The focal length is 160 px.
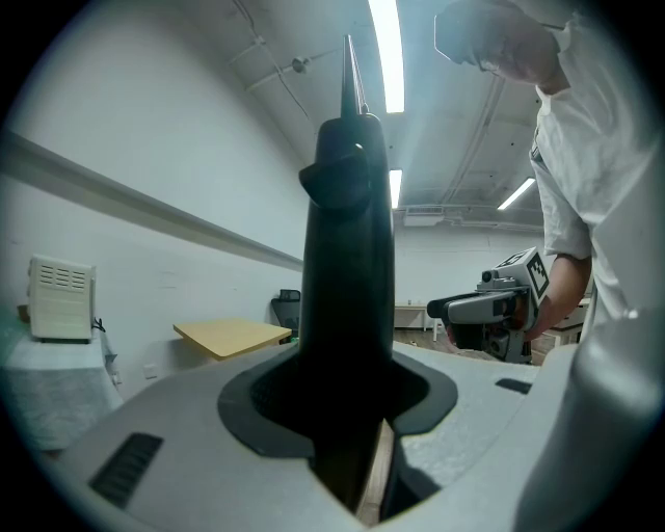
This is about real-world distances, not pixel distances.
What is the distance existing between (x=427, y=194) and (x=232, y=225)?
435.1 centimetres

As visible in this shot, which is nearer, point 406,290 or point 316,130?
point 316,130

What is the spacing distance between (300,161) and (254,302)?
2429mm

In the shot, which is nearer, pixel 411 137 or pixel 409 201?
pixel 411 137

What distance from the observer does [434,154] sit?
2.286 m

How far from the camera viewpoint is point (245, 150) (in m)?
1.332

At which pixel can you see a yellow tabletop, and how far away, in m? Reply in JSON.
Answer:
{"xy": [231, 336], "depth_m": 0.874}

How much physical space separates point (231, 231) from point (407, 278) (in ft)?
14.732

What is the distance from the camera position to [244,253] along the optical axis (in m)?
1.525

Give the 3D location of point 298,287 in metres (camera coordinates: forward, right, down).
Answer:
(2.606, -0.624, 0.367)

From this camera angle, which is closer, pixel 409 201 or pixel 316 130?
pixel 316 130

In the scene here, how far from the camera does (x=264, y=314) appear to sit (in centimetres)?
181.0

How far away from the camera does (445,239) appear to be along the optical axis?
4247 millimetres

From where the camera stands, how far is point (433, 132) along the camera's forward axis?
184.1cm

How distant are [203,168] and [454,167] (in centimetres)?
411.2

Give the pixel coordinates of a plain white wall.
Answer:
[156, 136]

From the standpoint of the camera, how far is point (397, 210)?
4.165m

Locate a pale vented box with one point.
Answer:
[60,300]

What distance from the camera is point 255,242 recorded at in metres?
1.624

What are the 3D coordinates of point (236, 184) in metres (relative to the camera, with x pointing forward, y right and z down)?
(1.303, -0.981, -0.807)
